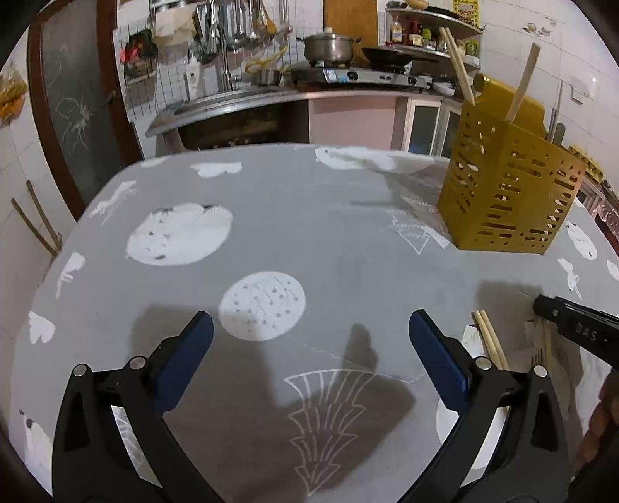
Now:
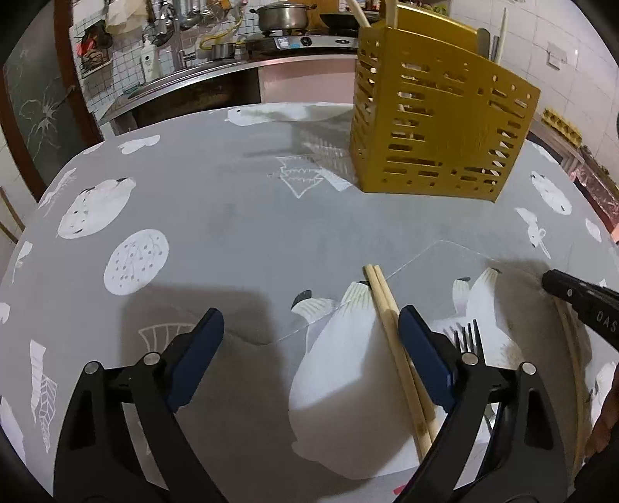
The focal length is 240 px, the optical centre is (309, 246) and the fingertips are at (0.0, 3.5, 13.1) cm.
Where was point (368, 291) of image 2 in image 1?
[477, 332]
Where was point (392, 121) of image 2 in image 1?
[493, 196]
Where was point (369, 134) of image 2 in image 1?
[472, 204]
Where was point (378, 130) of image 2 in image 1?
[481, 202]
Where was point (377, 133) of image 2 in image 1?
[479, 204]
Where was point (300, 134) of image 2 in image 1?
[395, 186]
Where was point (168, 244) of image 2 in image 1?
[304, 290]
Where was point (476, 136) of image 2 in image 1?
[541, 207]
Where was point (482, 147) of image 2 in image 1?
[543, 214]
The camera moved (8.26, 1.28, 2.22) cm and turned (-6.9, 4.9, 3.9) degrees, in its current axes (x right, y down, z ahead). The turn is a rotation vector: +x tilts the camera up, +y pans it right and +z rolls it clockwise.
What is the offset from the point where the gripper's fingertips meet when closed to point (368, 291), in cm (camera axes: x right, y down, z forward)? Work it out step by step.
Same point in image 1: (477, 332)
Lens distortion: too large to triangulate
Depth: about 13.1 cm
Right of the camera = (x - centre x) * depth / focal length = (368 - 309) * 13.1 / 240 = 3.2 cm
Down from the camera = (y - centre y) * depth / focal length = (291 - 246) * 13.1 / 240 = 2.5 cm
Offset = (right, down, depth) - fingertips = (3.2, 2.5, 13.1) - (0.0, 3.5, 13.1) = (3.2, -1.0, 0.0) cm
Between the fingers? maybe
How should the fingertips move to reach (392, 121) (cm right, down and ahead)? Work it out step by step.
Same point in image 1: (493, 196)
Lens distortion: too large to triangulate
Depth: about 13.9 cm
Right of the camera: about 5.6 cm
Down from the camera: about -8.4 cm
Offset = (right, down, depth) - fingertips = (5.6, -8.4, 13.9) - (0.0, 3.5, 13.1) = (5.6, -11.9, 0.8) cm
Between the fingers? no
